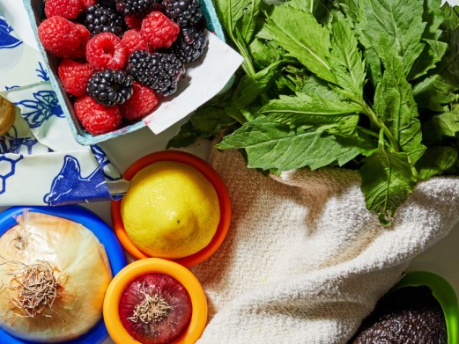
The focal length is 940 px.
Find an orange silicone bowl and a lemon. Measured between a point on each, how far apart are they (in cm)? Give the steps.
Orange silicone bowl: pixel (207, 175), depth ≈ 64.7 cm
Lemon: pixel (170, 210), depth ≈ 61.1 cm
Difference across the image ≈ 3.6 cm
Depth difference = 64.7 - 61.1 = 3.6 cm
Straight-line distance = √(difference across the image² + depth difference²) = √(3.6² + 3.6²) = 5.1 cm
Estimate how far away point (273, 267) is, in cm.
65.0
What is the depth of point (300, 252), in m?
0.635
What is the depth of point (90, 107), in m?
0.595
